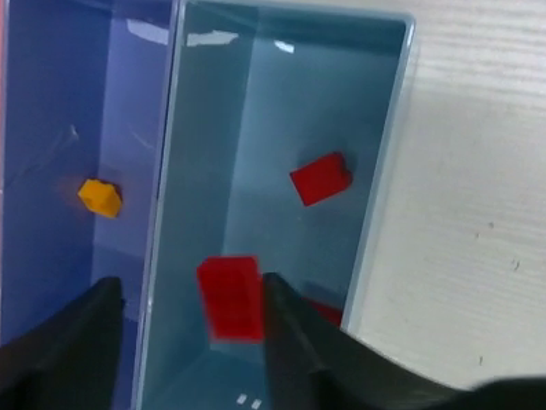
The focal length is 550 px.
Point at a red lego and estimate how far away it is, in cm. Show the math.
Location: (319, 180)
Opposite edges: (297, 191), (345, 167)
Apparent size = √((345 - 297)² + (191 - 167)²) = 54 px
True size ≈ 2.2 cm
Distance = focal length · true size / apparent size = 550 · 2.2 / 54 = 22.4 cm
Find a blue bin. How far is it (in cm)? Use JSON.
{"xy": [279, 87], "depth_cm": 23.7}
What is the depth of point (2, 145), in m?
0.22
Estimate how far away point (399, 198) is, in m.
0.23
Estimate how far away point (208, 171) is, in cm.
22.6
